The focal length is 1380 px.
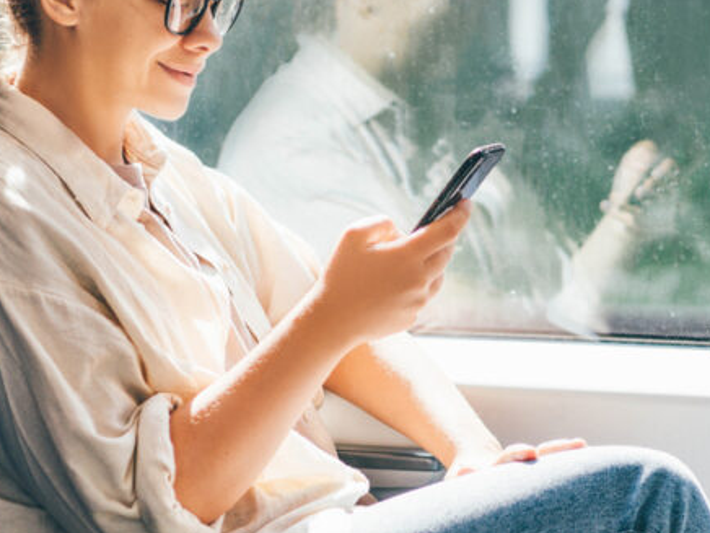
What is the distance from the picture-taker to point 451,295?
2011mm

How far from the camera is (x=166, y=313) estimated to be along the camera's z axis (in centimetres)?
142

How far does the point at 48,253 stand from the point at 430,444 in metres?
0.59

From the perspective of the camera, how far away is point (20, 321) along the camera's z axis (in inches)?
50.9

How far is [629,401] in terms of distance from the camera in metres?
1.85

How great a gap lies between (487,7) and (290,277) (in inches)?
19.6

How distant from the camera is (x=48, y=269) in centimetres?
132

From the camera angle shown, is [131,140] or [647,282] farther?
[647,282]

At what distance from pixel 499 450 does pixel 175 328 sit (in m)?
0.53

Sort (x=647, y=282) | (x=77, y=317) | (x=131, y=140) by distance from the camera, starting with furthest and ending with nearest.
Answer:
(x=647, y=282) > (x=131, y=140) > (x=77, y=317)

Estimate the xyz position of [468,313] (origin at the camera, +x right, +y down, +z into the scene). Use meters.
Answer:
(0.17, 0.07, 2.01)

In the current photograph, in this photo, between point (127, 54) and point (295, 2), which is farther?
point (295, 2)

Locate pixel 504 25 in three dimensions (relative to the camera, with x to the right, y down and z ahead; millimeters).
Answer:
(208, -337, 1904)

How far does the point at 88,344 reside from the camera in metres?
1.30

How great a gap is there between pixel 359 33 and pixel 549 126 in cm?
31

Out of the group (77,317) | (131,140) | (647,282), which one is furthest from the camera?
(647,282)

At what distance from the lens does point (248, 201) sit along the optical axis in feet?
5.72

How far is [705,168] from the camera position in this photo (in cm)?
187

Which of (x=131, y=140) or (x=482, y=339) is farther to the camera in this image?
(x=482, y=339)

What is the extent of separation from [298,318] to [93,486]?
0.81ft

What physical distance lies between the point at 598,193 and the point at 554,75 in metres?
0.18

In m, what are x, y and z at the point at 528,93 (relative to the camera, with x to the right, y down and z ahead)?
(0.24, -0.24, 1.91)

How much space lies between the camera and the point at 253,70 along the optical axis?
2038mm
